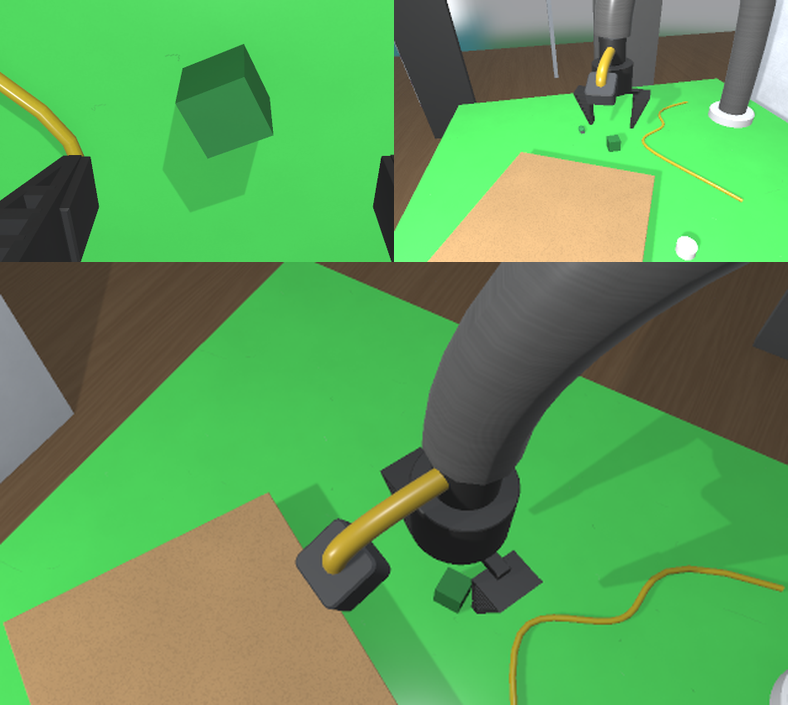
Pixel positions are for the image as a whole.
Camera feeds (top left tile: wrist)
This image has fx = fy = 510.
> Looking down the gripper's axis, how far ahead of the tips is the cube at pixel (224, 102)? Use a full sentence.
Measured along the approach axis, the fingertips are short of the cube at pixel (224, 102) by 34 millimetres.
